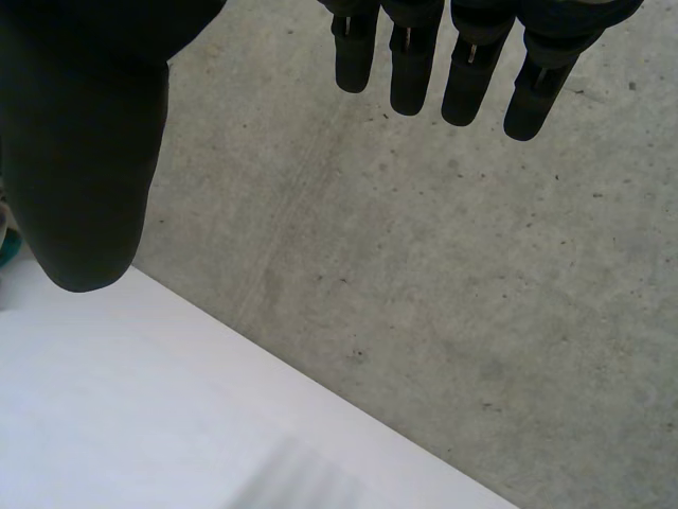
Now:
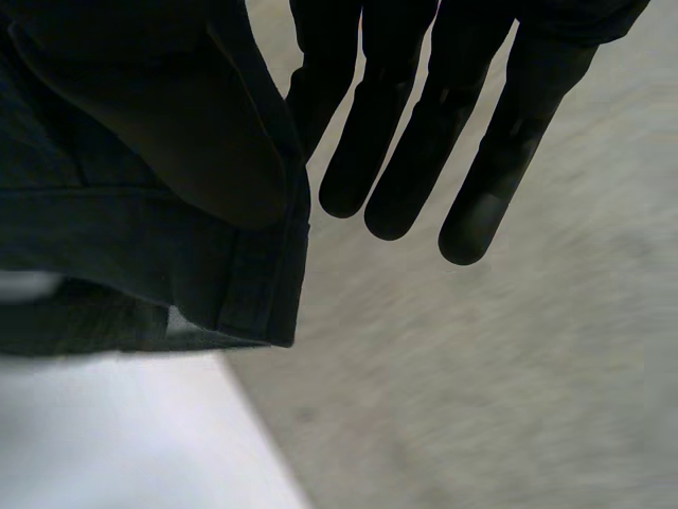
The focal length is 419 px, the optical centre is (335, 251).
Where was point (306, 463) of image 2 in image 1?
[377, 396]
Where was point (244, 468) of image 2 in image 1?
[329, 420]
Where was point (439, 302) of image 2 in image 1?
[430, 207]
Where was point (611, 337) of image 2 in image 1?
[584, 172]
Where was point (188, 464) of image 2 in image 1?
[285, 433]
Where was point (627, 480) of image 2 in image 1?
[639, 280]
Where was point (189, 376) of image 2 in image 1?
[243, 368]
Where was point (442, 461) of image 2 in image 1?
[489, 337]
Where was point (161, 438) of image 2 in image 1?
[252, 421]
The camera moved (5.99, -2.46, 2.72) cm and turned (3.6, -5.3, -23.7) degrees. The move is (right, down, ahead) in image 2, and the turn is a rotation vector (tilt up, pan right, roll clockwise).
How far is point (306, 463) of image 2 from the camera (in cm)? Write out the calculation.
Same point in image 1: (377, 396)
Lens distortion: small
Without the rotation = (377, 396) rotated by (-3.6, 5.3, 23.7) degrees = (347, 439)
Disparity in x = 347 − 306 = 41 px
Pixels from centre = 347 − 335 = 12 px
Depth = (focal length × move right − pixels from centre × move ahead) ÷ disparity = (419 × 5.99 − 12 × 2.72) ÷ 41 = (2509.81 − 32.64) ÷ 41 = 2477.17 ÷ 41 = 60.4 cm
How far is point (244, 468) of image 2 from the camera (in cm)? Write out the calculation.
Same point in image 1: (329, 420)
Lens distortion: small
Without the rotation = (329, 420) rotated by (-3.6, 5.3, 23.7) degrees = (293, 441)
Disparity in x = 293 − 244 = 49 px
Pixels from centre = 293 − 335 = -42 px
Depth = (focal length × move right − pixels from centre × move ahead) ÷ disparity = (419 × 5.99 − (-42) × 2.72) ÷ 49 = (2509.81 − (-114.24)) ÷ 49 = 2624.05 ÷ 49 = 53.6 cm
